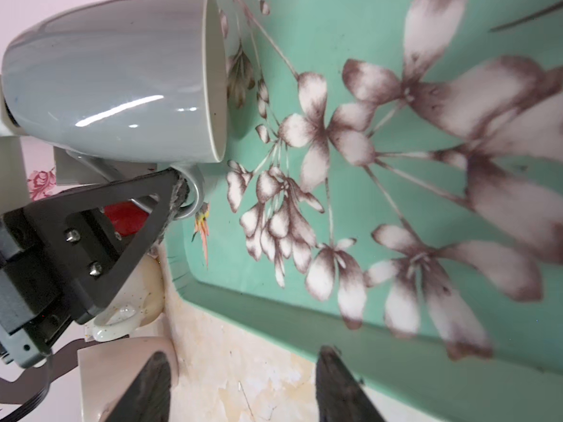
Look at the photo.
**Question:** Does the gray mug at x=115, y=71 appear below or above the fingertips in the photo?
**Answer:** above

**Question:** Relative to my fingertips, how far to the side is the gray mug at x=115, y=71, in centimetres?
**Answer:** 5.7cm to the left

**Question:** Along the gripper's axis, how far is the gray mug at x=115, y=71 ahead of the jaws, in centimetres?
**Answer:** 8.4cm

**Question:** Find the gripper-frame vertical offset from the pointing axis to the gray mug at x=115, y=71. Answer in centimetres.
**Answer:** 6.7cm up

